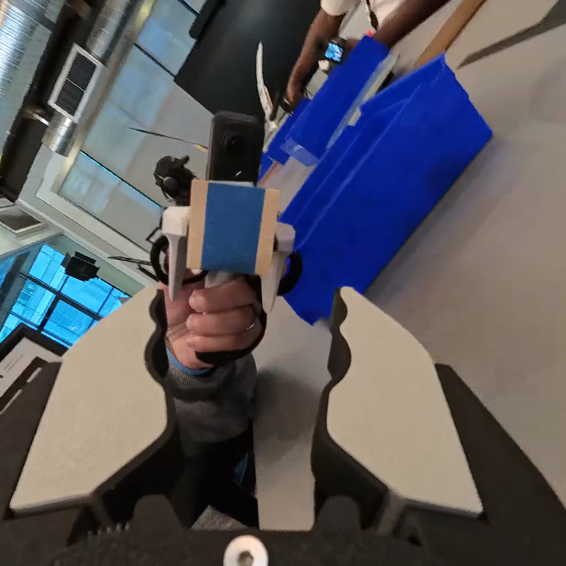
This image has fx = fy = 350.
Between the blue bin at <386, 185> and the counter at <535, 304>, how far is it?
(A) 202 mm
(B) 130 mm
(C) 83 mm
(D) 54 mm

A

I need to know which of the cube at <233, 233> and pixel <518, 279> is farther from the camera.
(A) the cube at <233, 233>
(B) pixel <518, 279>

B

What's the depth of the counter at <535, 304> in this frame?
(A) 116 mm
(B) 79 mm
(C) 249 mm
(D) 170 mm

C

